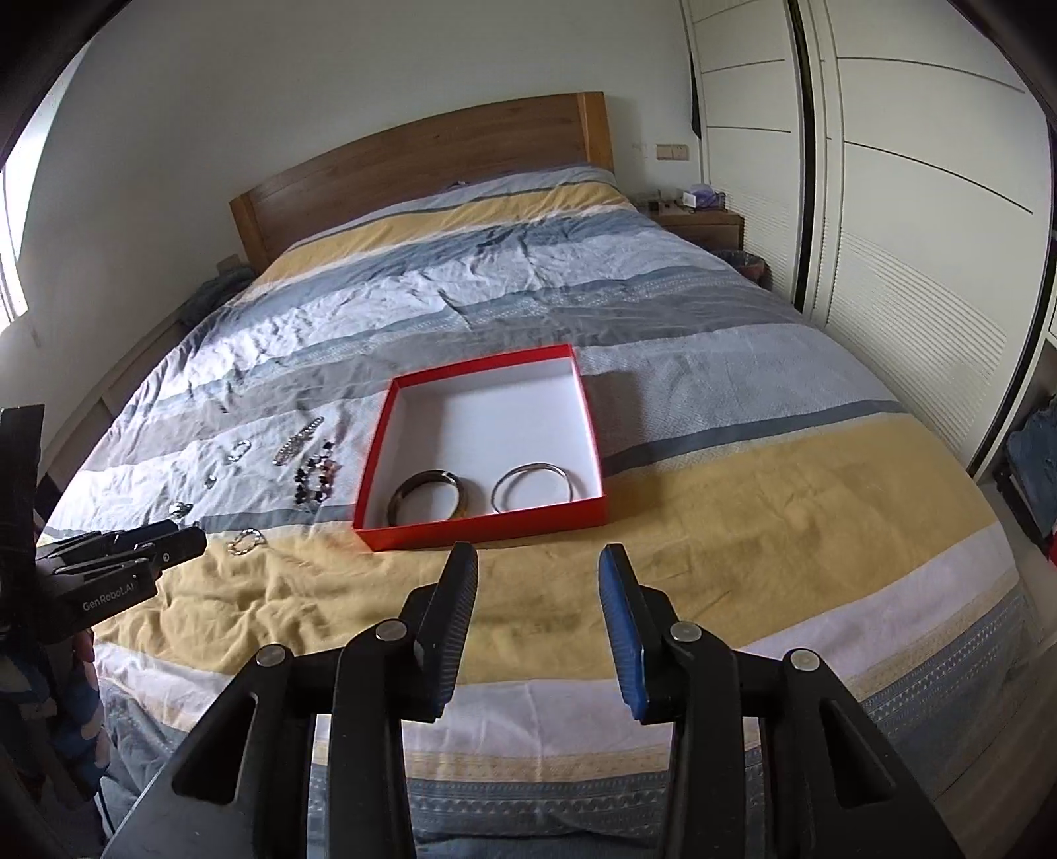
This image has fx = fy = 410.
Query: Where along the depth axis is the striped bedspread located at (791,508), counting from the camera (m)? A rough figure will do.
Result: Approx. 0.28 meters.
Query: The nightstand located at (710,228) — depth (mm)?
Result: Approx. 1449 millimeters.
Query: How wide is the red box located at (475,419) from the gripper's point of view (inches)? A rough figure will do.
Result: Approx. 9 inches.
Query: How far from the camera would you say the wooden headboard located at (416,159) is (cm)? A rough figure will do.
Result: Approx. 141 centimeters.
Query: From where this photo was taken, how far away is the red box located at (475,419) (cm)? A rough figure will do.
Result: Approx. 43 centimeters.
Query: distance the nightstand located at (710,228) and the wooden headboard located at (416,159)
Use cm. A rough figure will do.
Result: Approx. 132 centimeters.
